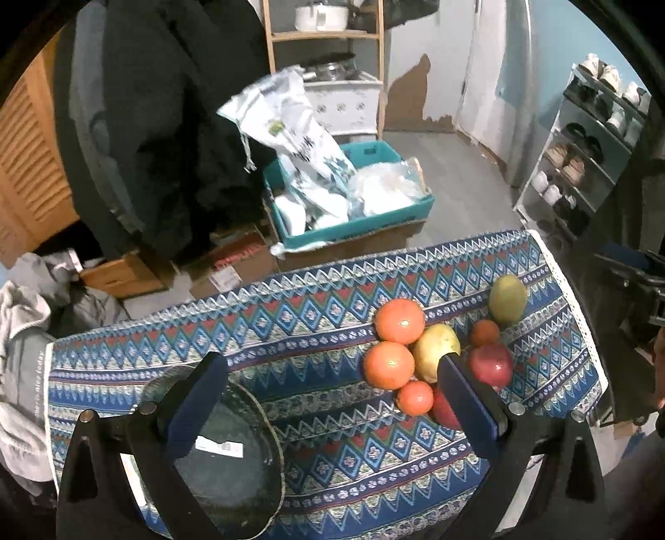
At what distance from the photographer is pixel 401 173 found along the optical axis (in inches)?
19.45

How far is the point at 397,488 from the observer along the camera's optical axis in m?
0.23

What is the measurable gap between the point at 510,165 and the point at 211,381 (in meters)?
1.66

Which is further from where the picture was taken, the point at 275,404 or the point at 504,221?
the point at 504,221

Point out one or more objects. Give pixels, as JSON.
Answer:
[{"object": "glass bowl", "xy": [233, 465]}]

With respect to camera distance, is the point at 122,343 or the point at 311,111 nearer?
the point at 122,343

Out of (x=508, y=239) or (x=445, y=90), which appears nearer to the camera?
(x=508, y=239)

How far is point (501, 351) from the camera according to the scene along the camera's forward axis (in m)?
0.28

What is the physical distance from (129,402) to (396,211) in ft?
2.06

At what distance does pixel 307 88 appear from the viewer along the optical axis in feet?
1.63

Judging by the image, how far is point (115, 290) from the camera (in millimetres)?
695

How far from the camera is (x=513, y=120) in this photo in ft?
3.42

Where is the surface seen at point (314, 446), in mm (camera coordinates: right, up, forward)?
(-20, -198, 257)

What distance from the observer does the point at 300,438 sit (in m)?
0.26

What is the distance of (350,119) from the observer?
1.978ft

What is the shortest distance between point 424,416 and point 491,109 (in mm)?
1800

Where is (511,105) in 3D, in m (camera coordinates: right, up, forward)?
(1.114, 1.076, 0.988)

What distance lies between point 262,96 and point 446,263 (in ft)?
1.46
